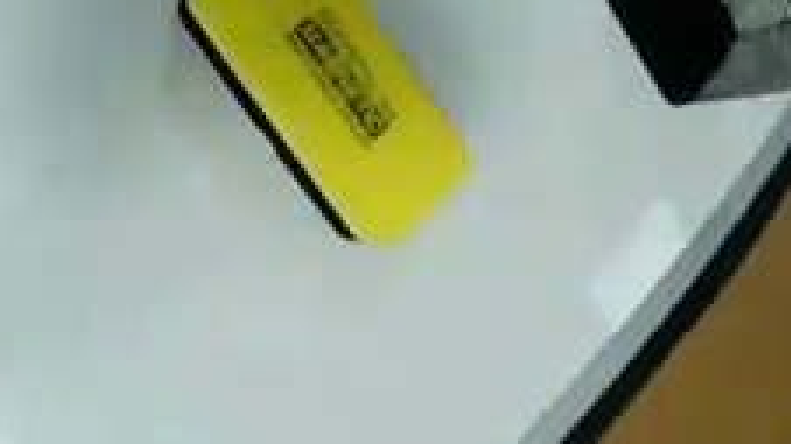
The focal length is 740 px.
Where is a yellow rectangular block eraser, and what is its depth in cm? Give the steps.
Location: (281, 19)
Edge pixels: (263, 131), (389, 44)
Span in pixels = √((389 − 263)² + (131 − 44)²) = 153 px
Real span ≈ 5.2 cm
Depth = focal length × real span ÷ span in pixels = 740 × 5.2 ÷ 153 = 25.2 cm
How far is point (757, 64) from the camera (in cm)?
28.9
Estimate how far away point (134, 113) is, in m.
0.235
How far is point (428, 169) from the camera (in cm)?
25.4
